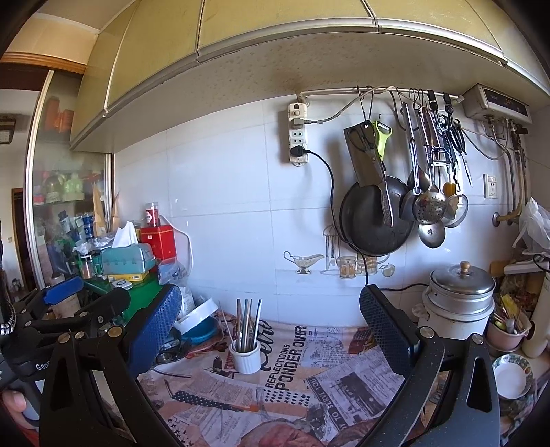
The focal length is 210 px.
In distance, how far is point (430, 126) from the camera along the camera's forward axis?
41.8 cm

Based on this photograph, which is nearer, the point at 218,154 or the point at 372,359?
the point at 372,359

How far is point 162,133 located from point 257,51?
61.6cm

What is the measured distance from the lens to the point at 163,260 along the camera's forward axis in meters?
0.731

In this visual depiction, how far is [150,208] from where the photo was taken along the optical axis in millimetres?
775

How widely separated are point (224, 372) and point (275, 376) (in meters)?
0.158

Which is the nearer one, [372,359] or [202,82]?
[202,82]

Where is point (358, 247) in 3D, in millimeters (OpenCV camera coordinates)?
(259, 59, 573)

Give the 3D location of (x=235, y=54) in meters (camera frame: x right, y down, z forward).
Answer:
(-0.078, -0.398, 0.364)

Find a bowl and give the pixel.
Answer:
[512,375]

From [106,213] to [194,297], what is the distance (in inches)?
27.02

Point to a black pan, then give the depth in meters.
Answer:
(375, 219), 0.529 meters

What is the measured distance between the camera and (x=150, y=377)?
18.44 inches

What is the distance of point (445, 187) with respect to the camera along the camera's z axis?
0.445m

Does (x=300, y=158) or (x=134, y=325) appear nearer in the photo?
(x=134, y=325)

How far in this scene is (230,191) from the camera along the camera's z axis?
727 mm

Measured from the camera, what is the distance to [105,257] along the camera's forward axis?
24.94 inches

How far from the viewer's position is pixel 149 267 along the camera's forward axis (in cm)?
70.8

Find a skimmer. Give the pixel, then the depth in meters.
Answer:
(430,206), 0.459 meters

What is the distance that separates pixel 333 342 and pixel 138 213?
1.015m

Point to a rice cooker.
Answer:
(457,299)
